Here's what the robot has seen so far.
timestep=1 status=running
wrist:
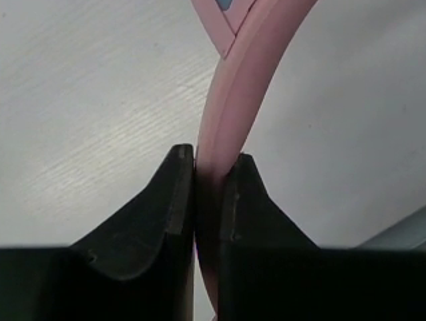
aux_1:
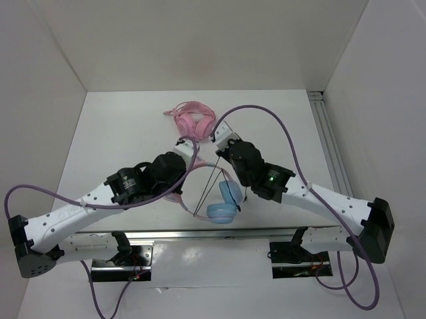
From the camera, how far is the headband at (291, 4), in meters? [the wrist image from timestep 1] Approx. 0.110m.
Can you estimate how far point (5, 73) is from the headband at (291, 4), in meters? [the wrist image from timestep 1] Approx. 0.306m.
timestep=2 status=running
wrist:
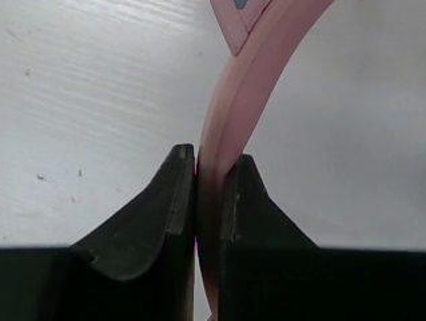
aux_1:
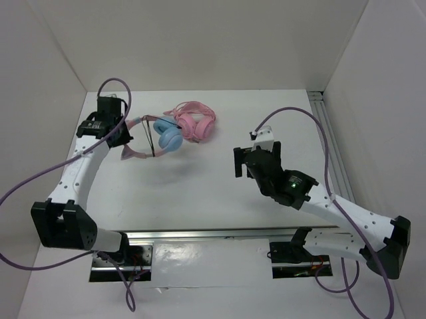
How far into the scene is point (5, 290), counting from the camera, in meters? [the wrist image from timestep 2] Approx. 0.034m.
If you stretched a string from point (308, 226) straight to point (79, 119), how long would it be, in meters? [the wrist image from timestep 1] Approx. 0.173m.
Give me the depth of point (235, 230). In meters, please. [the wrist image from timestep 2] Approx. 0.088m.
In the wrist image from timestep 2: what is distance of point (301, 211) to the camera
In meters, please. Approx. 0.355m.
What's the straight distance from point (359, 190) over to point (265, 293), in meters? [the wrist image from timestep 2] Approx. 0.332m.
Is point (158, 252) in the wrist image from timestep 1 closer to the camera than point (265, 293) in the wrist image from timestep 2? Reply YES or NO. NO.
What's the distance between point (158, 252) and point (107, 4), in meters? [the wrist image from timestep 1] Approx. 0.309m.
